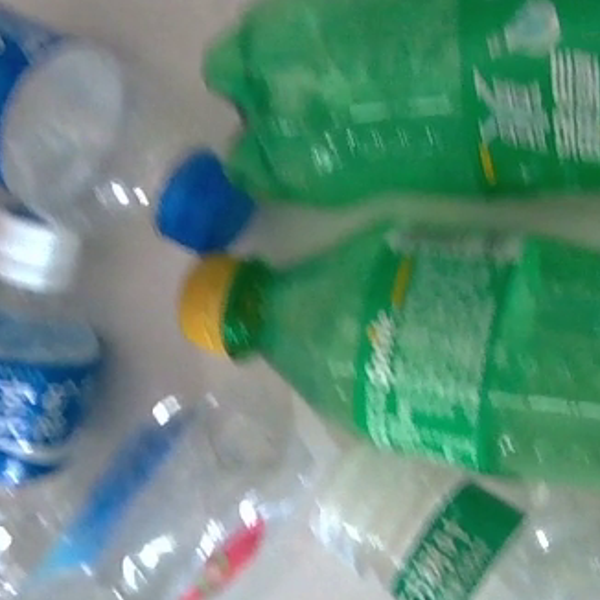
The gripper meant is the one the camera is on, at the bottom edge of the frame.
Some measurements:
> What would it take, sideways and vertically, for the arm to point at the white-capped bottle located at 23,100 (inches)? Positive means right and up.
[-2.8, 1.2]
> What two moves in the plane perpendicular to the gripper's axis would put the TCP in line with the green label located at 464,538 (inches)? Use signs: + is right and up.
[2.2, -2.6]
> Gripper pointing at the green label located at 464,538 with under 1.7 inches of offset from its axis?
No.
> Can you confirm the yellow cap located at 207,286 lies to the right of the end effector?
No.
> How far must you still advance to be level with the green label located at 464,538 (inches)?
2.9
